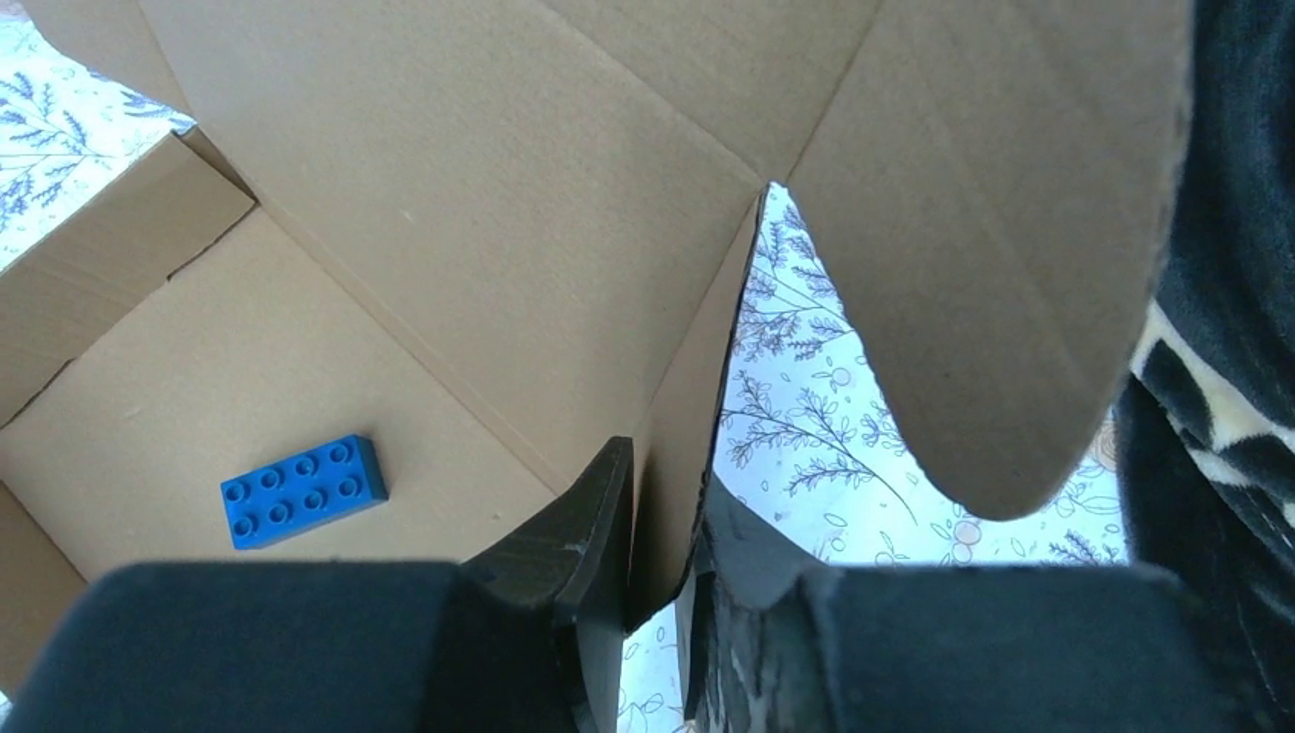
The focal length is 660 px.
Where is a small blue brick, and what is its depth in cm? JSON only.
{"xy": [321, 484], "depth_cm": 29.2}
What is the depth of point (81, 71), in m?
0.372
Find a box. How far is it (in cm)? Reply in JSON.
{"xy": [506, 156], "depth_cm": 13.8}
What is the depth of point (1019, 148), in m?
0.065
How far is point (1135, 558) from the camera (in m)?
0.307
